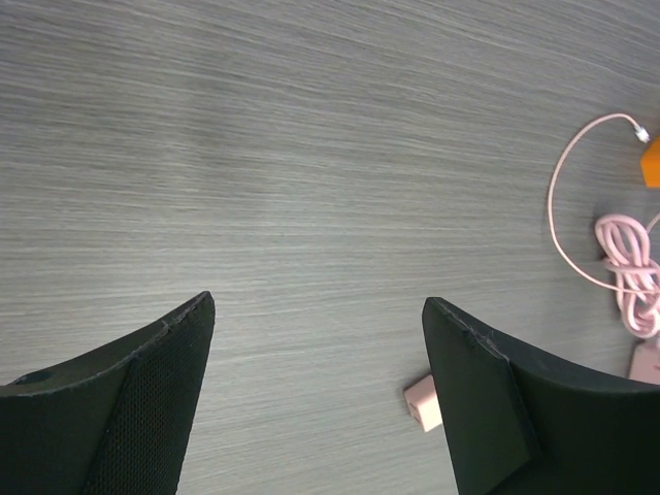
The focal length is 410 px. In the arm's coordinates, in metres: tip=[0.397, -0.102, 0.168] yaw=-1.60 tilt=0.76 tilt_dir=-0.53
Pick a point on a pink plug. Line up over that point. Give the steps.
Pink plug: pixel (420, 396)
Spot straight below the gripper: (232, 230)
Gap right in the picture ≈ 0.164 m
Gap up in the picture ≈ -0.167 m
Picture right, in the arm's axes = (cos(yaw), sin(yaw)) = (cos(-1.60), sin(-1.60)) = (-0.029, -1.000)
Picture up, in the arm's axes = (-sin(yaw), cos(yaw)) = (1.000, -0.029)
Move = gap right * picture right + gap up * picture up = 0.164 * (-0.029, -1.000) + (-0.167) * (1.000, -0.029) = (-0.172, -0.159) m
Goal = tip + move = (0.397, -0.102) + (-0.172, -0.159) = (0.225, -0.261) m
Distance to move = sqrt((-0.172)^2 + (-0.159)^2) = 0.234 m
Lined up before the move (within 0.02 m)? 0.234 >= 0.02, so no
